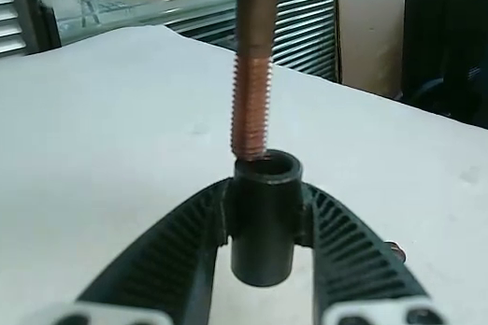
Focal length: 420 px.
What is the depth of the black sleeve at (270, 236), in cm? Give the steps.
True size: about 4.2 cm
Edge pixels: (262, 157), (276, 284)
Size in pixels = sqrt((276 - 262)^2 + (284 - 157)^2) = 128 px
Distance = focal length * true size / size in pixels = 420 * 4.2 / 128 = 13.8 cm
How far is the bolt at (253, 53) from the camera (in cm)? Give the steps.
True size: about 1.0 cm
Edge pixels: (236, 53), (271, 55)
Size in pixels = sqrt((271 - 236)^2 + (55 - 53)^2) = 35 px
Distance = focal length * true size / size in pixels = 420 * 1.0 / 35 = 12.0 cm
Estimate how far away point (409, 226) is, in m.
0.323
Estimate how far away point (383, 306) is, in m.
0.082
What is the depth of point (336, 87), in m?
0.551
